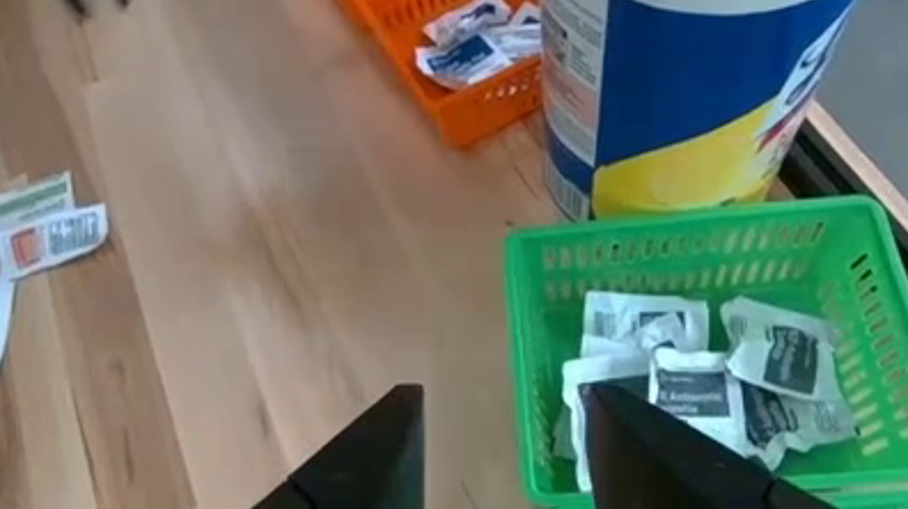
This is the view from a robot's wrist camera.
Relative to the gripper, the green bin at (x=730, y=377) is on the right.
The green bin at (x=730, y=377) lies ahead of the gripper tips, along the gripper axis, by 0.179 metres.
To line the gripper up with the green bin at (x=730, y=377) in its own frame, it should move 0.108 metres right and 0.090 metres down.
